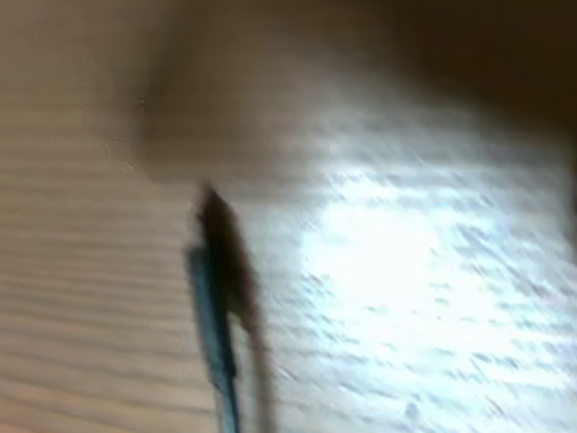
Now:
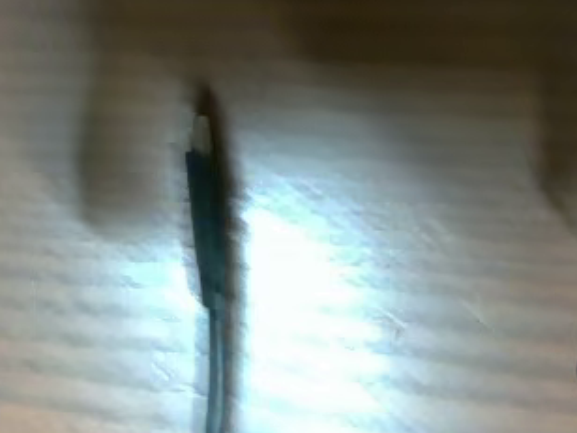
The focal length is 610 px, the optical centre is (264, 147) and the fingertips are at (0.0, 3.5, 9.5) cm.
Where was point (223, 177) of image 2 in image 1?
[234, 268]
